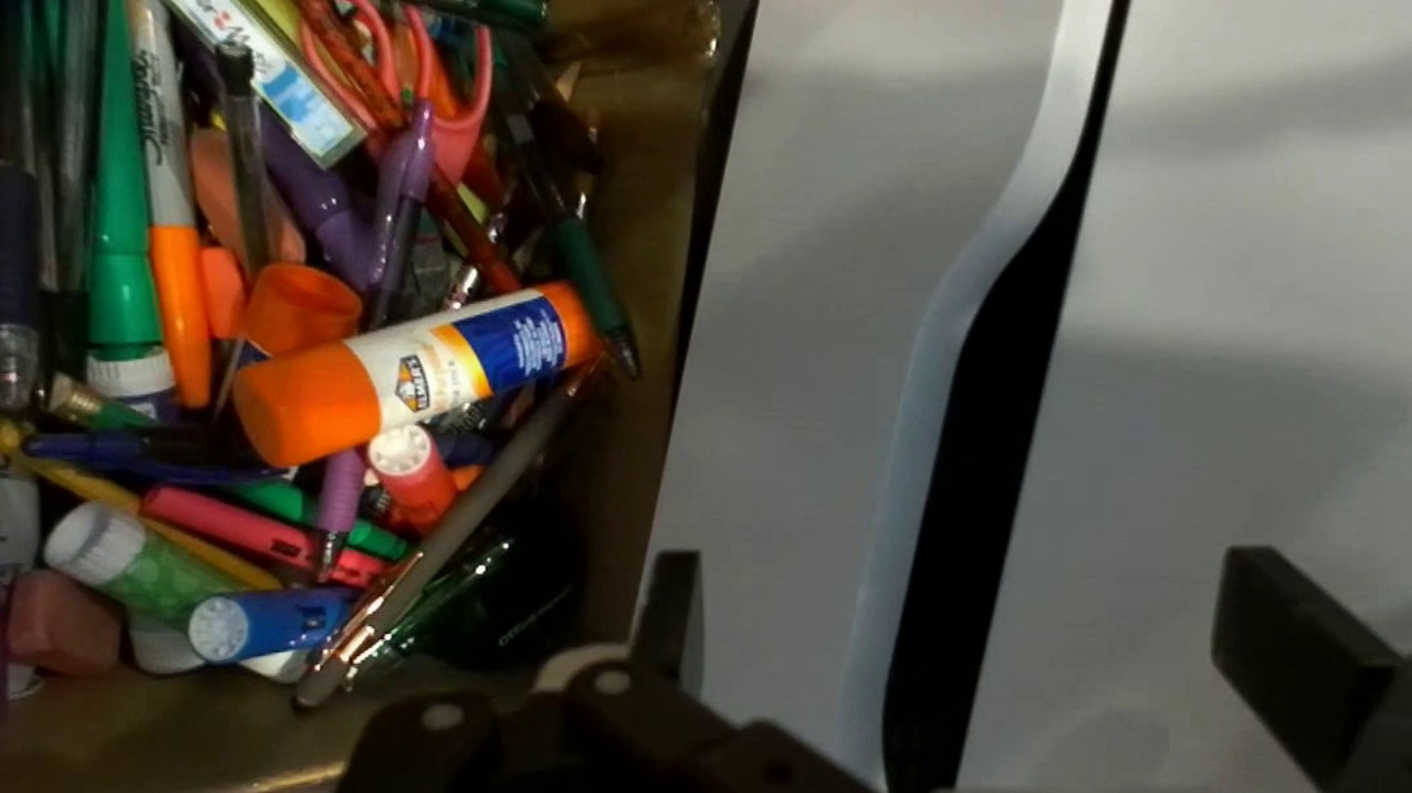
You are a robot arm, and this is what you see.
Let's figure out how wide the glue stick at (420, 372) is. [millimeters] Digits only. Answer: 27
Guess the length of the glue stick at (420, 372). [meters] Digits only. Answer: 0.101
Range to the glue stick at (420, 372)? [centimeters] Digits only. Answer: 25.8
